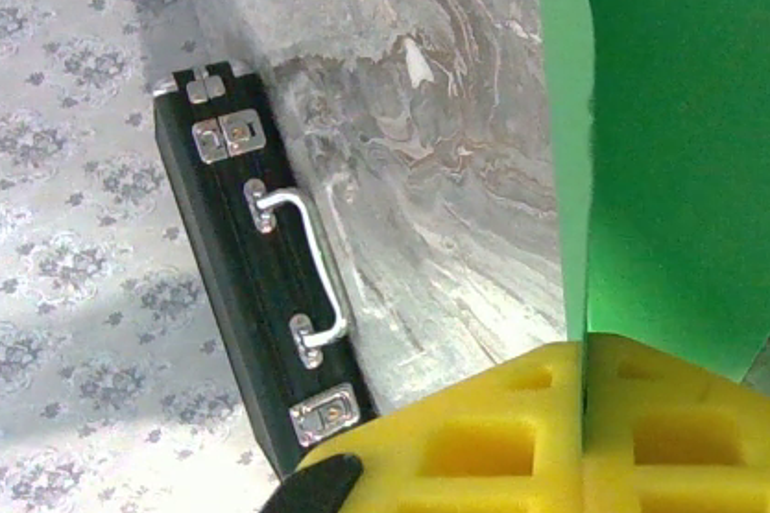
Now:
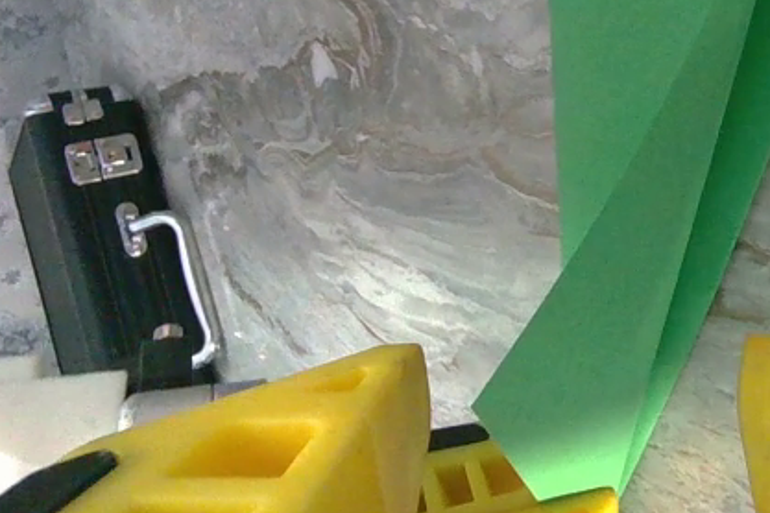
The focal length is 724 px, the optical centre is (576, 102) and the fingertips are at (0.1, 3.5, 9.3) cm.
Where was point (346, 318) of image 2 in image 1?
[463, 334]
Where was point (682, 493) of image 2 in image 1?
out of view
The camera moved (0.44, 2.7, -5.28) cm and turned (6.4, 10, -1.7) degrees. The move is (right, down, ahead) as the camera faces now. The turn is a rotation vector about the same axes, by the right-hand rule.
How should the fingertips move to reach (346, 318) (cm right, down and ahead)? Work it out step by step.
Same point in image 1: (463, 334)
Lens distortion: small
Corrected for the turn = (463, 334) rotated by (-6.4, -10, 1.7) degrees = (311, 435)
Parallax in y = 435 - 318 = 117 px
Pixels from centre = 435 - 102 = 333 px
Depth = (focal length × move down - pixels from centre × move ahead) / parallax = (724 × 2.7 - 333 × (-5.28)) / 117 = (1954.8 - (-1758.24)) / 117 = 3713.04 / 117 = 31.7 cm
Right of the camera = (x - centre x) × depth / focal length = (346 - 576) × 31.7 / 724 = -10.1 cm
Down from the camera = (y - centre y) × depth / focal length = (318 - 102) × 31.7 / 724 = 9.5 cm
From the fingertips = (right, down, depth) - fingertips = (-10.1, 9.5, 31.7) - (0.1, 3.5, 9.3) = (-10.2, 6.0, 22.4) cm
Is that point where the fingertips would close? no
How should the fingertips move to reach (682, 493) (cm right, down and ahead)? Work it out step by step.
Same point in image 1: out of view, so can't triangulate
Estimated depth ≈ 18.7 cm
Right of the camera = (x - centre x) × depth / focal length = (682 - 576) × 18.7 / 724 = 2.7 cm
Down from the camera = (y - centre y) × depth / focal length = (493 - 102) × 18.7 / 724 = 10.1 cm
From the fingertips = (right, down, depth) - fingertips = (2.7, 10.1, 18.7) - (0.1, 3.5, 9.3) = (2.6, 6.6, 9.4) cm
Is that point where the fingertips would close? no
